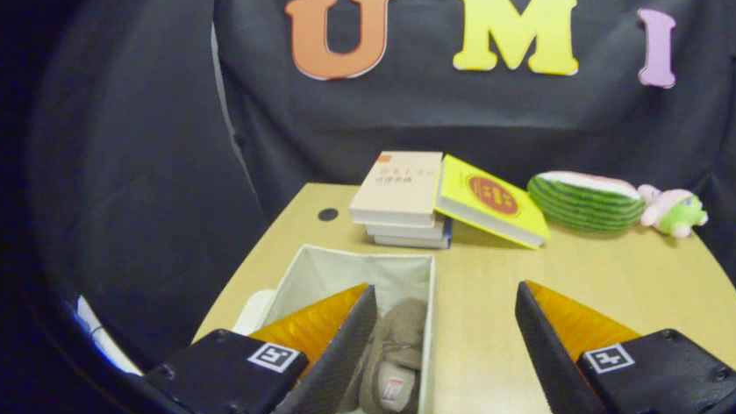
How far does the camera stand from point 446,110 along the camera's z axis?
0.70 metres

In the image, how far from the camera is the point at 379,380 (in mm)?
346

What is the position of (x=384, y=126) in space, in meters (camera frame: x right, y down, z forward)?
(0.041, -0.257, 0.768)

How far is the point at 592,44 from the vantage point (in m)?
0.45

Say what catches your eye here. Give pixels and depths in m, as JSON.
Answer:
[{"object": "watermelon toy", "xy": [586, 200], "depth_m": 0.469}, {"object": "small plush", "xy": [674, 209], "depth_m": 0.369}, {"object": "box", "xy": [342, 268], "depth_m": 0.394}, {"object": "yellow book", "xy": [491, 200], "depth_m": 0.533}, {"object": "table", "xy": [596, 277], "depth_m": 0.418}]

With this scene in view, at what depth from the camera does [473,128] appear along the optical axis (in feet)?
2.31

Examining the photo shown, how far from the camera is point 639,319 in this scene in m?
0.29

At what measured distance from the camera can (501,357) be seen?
1.118ft

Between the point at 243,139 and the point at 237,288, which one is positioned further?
the point at 243,139

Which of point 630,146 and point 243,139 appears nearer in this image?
point 630,146

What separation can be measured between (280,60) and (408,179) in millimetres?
580

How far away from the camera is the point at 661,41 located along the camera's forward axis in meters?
0.32

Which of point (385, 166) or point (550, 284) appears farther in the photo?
point (385, 166)

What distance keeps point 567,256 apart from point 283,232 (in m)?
0.66

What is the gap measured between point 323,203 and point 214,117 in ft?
1.61

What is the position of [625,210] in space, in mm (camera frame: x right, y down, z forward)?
(548, 31, 424)

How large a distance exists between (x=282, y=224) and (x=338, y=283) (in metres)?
0.35

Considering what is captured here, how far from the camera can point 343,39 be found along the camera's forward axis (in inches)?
25.62
